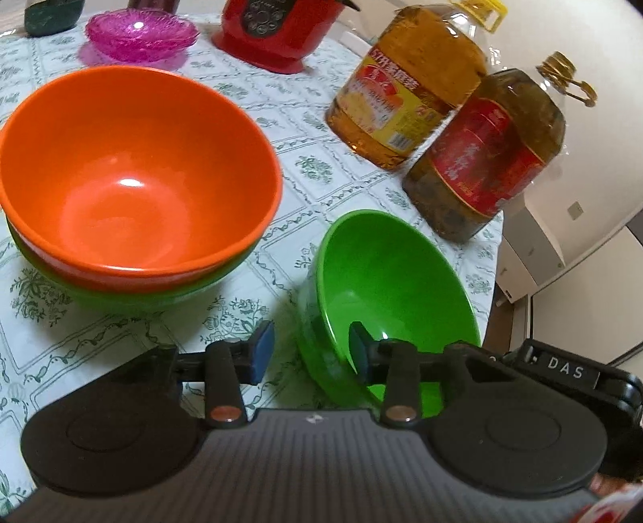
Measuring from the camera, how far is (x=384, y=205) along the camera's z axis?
38.1 centimetres

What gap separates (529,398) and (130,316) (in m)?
0.197

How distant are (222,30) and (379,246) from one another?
0.558m

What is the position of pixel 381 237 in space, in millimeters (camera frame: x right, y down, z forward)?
(49, -12, 214)

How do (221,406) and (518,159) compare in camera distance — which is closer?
(221,406)

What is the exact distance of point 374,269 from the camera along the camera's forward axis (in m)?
0.226

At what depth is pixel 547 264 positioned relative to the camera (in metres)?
1.222

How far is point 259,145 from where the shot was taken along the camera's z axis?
0.167 meters

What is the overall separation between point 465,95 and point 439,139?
88 mm

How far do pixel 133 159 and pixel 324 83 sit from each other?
0.510 m

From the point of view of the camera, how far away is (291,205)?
292mm

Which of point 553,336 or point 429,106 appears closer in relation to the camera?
point 429,106

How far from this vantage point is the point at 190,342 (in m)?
0.170

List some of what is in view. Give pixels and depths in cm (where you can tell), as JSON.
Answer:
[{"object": "pink glass dish", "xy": [140, 34]}, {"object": "red cooker", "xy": [277, 28], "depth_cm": 40.5}, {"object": "lone green bowl", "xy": [385, 290], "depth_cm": 23.2}, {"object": "orange bowl", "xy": [133, 172], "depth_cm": 17.7}]

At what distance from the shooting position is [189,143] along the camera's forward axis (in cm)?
18.2

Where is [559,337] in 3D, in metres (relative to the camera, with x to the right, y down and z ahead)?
(1.206, 0.406, 1.060)

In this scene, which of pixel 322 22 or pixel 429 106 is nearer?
pixel 429 106

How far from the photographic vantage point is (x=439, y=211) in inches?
16.63
